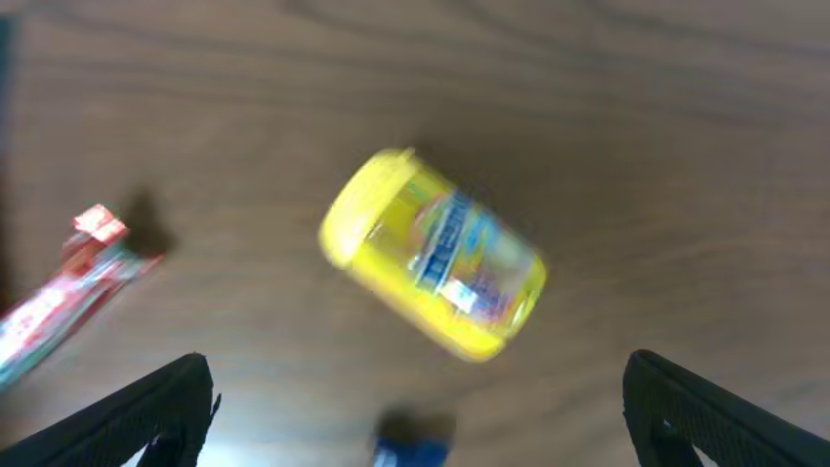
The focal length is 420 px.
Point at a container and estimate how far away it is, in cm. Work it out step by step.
Position in the image: (422, 245)
Edges: (346, 186), (521, 325)
Span in pixels = sqrt((521 - 346)^2 + (325 - 186)^2) = 223 px
Real span: about 9.4 cm
Depth = focal length * real span / span in pixels = 420 * 9.4 / 223 = 17.7 cm
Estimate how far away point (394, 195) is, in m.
0.176
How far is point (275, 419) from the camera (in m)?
0.211
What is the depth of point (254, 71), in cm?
23.6
